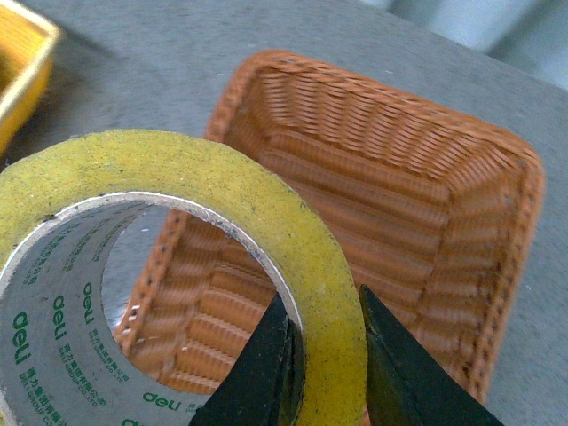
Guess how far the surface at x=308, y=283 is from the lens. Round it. Approx. 8 centimeters.
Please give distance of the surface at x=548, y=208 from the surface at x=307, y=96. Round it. Approx. 24 centimeters.
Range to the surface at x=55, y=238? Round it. Approx. 9 centimeters.
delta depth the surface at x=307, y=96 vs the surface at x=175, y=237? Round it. Approx. 4 centimeters.
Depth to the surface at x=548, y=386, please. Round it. Approx. 29 centimeters.
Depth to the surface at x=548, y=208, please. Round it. Approx. 32 centimeters.
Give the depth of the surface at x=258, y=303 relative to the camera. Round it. Approx. 29 centimeters.
